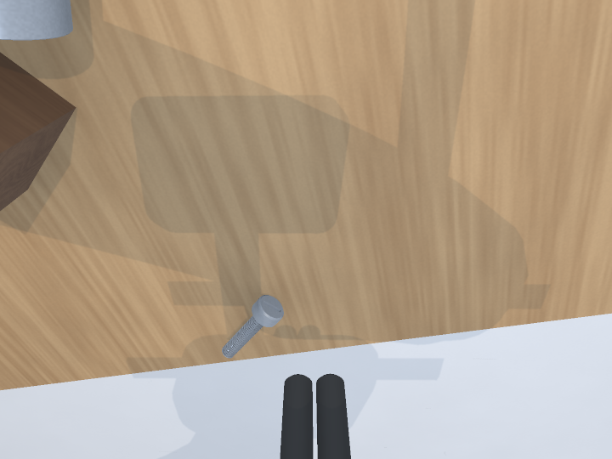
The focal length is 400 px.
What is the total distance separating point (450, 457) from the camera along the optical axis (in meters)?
0.219

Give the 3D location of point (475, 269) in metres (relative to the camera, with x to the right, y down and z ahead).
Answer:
(0.061, 0.015, 0.144)

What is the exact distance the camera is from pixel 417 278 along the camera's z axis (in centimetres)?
14.8

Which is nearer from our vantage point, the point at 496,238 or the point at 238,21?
the point at 238,21

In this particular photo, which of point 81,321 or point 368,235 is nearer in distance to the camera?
point 368,235

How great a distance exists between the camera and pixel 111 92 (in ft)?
0.372

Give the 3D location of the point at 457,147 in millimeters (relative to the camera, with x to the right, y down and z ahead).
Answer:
(45, -24, 119)

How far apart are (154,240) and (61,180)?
1.36 inches

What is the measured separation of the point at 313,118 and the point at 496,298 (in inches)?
3.87

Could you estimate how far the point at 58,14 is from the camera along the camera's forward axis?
0.087m

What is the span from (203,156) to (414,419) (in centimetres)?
16.4

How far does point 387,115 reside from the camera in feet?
0.374

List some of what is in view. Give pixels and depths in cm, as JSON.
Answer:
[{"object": "bolt", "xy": [261, 317], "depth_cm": 14.7}]

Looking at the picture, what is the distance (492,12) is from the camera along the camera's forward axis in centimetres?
9.9

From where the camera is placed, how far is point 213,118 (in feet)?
0.382

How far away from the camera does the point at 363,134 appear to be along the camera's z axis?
0.118m

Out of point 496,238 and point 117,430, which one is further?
point 117,430

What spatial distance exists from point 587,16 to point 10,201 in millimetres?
168
